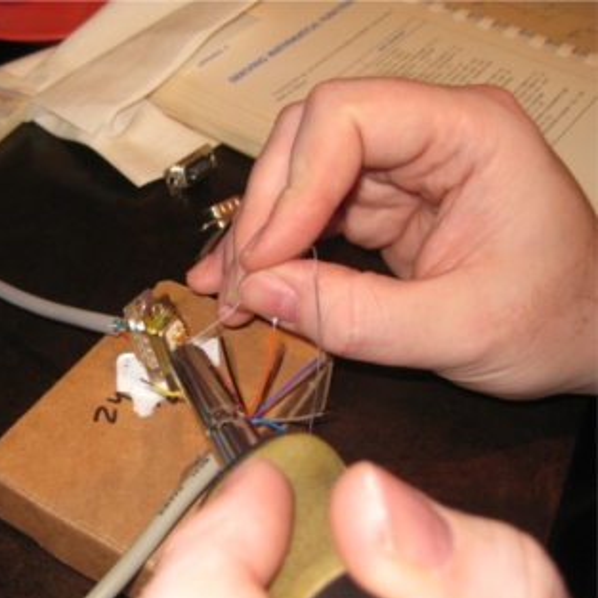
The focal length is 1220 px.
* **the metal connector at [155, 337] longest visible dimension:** 29 millimetres.
